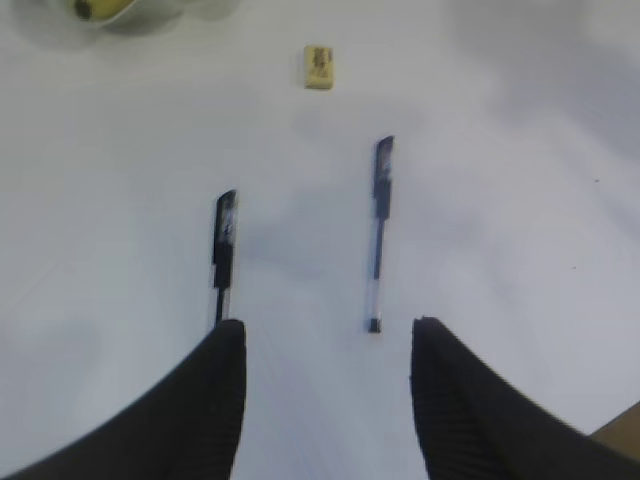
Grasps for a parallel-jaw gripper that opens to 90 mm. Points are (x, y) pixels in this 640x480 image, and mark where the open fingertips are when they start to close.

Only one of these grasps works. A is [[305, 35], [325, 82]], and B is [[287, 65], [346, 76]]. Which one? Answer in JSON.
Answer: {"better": "B", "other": "finger_hits_object"}

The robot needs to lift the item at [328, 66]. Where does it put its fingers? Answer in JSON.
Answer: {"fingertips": [[290, 67], [343, 73]]}

